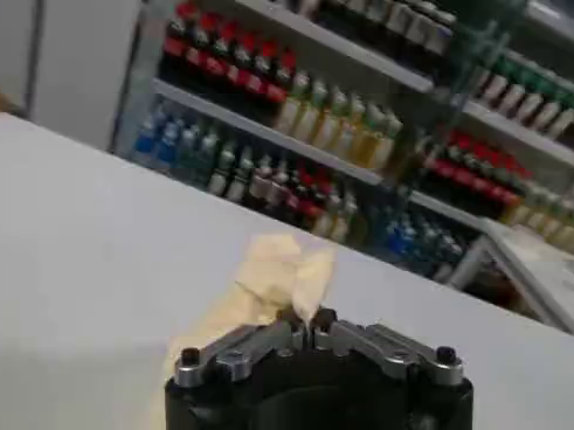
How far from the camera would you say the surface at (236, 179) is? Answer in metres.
Approximately 1.416 m.
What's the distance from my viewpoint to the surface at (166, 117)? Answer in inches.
Approximately 56.6 in.
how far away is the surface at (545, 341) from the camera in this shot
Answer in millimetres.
Approximately 703 mm.
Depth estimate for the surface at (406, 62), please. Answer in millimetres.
Approximately 1303 mm.
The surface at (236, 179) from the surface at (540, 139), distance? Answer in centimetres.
Approximately 109.9 cm.
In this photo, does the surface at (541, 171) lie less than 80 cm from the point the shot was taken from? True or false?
False.
